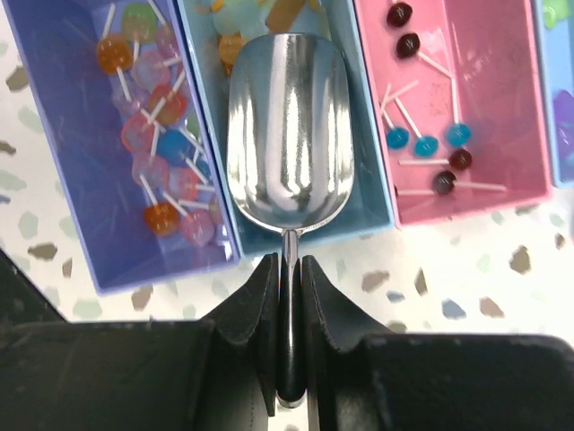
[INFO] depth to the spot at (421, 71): 0.22 m.
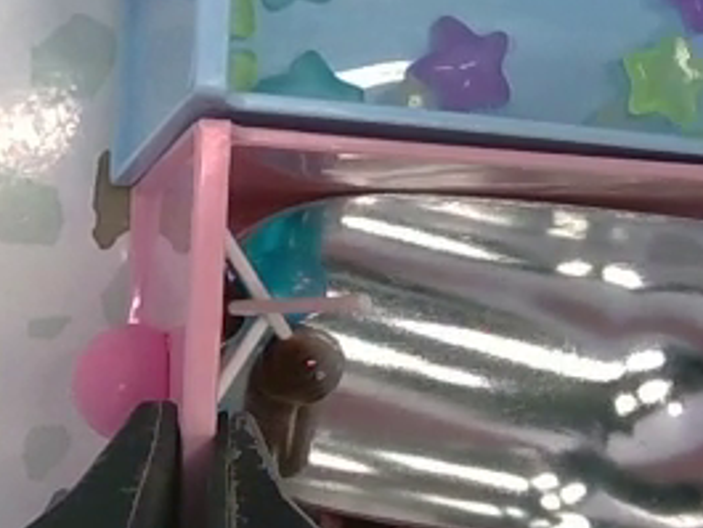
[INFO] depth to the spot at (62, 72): 0.20 m.
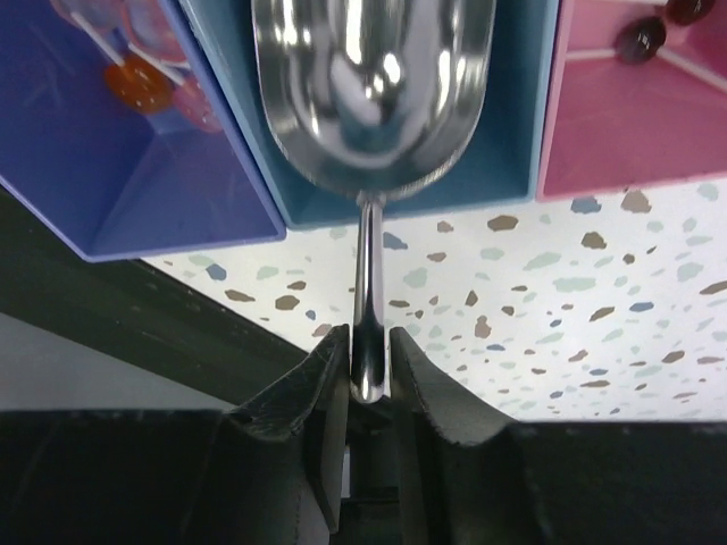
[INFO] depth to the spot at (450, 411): 0.08 m.
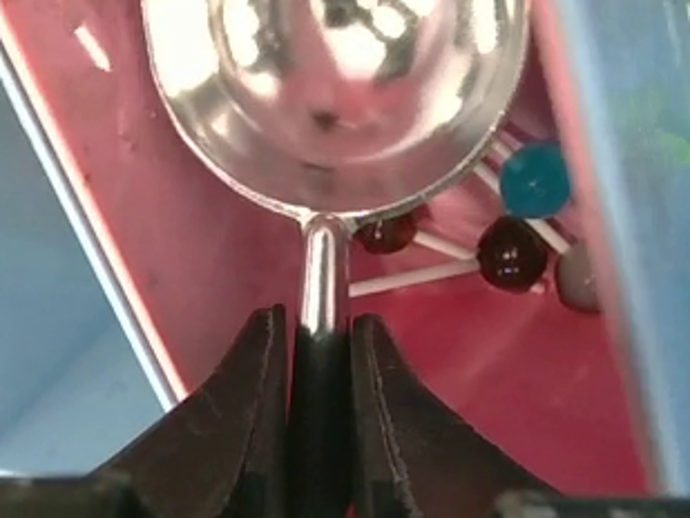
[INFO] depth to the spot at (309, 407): 0.12 m.
